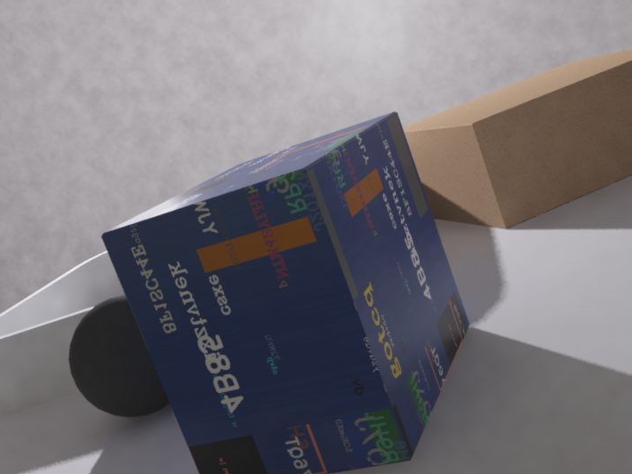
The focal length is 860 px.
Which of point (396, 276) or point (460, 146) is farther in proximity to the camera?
point (460, 146)

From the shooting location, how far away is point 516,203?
1.645ft

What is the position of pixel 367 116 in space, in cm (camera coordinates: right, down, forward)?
(17.4, -40.4, 291.2)

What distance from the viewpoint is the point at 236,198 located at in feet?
0.843

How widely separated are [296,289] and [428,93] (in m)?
2.673

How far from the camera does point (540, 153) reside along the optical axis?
50.3 cm

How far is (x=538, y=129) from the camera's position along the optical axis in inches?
19.74

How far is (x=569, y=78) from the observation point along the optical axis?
0.540m

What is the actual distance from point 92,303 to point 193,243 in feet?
1.527

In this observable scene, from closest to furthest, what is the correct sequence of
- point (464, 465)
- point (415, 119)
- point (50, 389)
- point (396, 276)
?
point (464, 465), point (396, 276), point (50, 389), point (415, 119)

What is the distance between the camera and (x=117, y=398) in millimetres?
379

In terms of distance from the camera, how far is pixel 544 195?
0.506 metres

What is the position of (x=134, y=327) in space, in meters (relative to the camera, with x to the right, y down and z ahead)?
(-0.079, 0.040, 0.378)

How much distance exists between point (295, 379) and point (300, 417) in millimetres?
13

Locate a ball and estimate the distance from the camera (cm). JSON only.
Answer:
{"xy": [115, 362], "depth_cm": 37.4}

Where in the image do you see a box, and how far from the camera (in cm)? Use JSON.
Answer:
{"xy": [547, 138], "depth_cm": 50.3}

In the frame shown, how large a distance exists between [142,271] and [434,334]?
0.109m

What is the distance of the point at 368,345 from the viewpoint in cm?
25.7

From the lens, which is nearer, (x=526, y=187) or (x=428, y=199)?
(x=526, y=187)
